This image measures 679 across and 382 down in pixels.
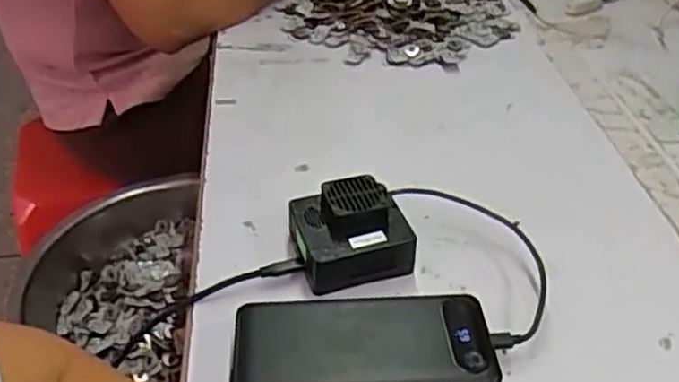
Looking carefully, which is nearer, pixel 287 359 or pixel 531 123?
pixel 287 359

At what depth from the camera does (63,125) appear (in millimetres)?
982

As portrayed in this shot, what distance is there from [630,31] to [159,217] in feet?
2.162

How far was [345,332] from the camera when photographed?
1.416 ft

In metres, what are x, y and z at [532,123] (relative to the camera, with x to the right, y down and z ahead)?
(0.188, -0.066, 0.678)

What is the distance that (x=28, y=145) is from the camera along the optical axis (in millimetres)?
1034

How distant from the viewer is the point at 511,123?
2.234ft

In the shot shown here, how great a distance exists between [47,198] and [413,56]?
617 mm

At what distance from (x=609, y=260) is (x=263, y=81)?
386mm

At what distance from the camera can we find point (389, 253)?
0.490 m

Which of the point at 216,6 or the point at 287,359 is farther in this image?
the point at 216,6

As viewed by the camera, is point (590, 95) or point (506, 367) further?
point (590, 95)

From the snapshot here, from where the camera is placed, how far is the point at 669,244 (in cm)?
54.2

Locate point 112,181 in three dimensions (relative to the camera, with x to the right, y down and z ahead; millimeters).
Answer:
(-325, -14, 1002)

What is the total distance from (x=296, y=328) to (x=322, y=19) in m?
0.503

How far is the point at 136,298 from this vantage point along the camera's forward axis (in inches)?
32.95

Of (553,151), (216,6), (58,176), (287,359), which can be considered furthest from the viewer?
(58,176)

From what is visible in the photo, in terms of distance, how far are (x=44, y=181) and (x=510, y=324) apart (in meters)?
0.820

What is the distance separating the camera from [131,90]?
97.3cm

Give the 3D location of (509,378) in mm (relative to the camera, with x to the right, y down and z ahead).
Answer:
(106, 117, 435)

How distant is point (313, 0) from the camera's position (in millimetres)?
871

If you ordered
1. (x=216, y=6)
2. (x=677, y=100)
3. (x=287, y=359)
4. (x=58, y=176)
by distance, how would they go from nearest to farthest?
(x=287, y=359) < (x=677, y=100) < (x=216, y=6) < (x=58, y=176)

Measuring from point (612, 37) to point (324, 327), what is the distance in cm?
60.1
